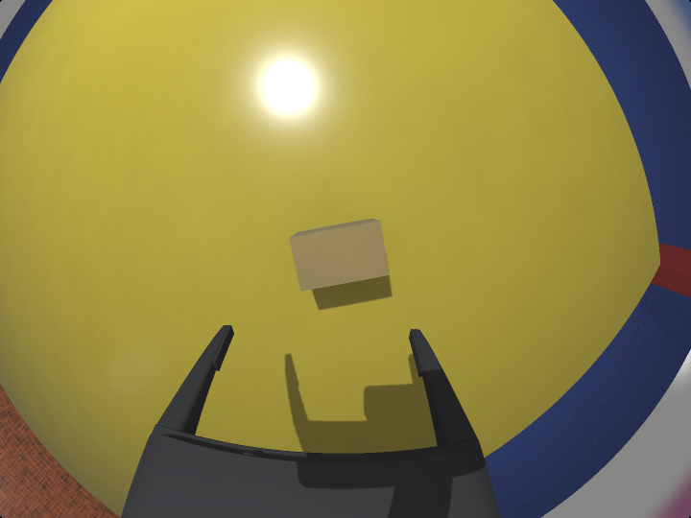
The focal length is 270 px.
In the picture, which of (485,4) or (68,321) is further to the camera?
(68,321)

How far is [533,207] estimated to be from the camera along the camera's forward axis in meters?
0.197

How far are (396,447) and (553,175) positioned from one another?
1.062ft

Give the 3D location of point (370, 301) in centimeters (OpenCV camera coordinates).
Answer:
(2.0, 3.3, 20.6)

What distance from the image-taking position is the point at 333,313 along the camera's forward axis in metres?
0.207

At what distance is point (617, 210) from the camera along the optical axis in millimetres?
200

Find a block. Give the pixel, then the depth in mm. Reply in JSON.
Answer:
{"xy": [339, 254], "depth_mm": 161}

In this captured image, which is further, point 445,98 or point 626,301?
point 626,301

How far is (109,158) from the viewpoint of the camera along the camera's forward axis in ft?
0.566

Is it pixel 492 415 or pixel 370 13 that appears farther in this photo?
pixel 492 415

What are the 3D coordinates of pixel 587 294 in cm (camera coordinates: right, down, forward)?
(27.9, 4.0, 21.8)

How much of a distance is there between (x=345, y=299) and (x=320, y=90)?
0.163 m

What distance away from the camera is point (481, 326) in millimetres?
216

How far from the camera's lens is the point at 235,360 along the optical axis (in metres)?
0.213

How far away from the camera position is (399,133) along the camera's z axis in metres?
0.183

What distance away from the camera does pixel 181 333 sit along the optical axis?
207mm

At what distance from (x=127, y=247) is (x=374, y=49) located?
275mm

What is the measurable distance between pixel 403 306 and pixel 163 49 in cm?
32.5
